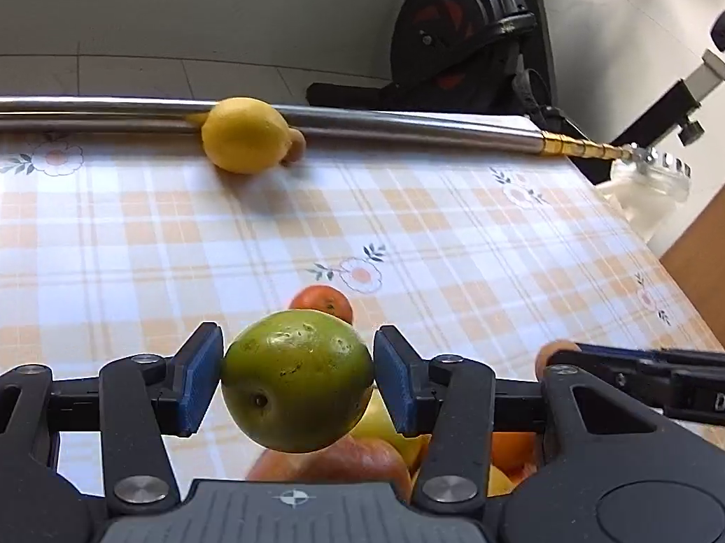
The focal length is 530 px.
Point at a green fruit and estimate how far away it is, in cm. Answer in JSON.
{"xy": [297, 379], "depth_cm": 12.1}
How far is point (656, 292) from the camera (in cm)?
46.1
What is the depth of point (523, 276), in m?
0.410
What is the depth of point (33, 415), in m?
0.075
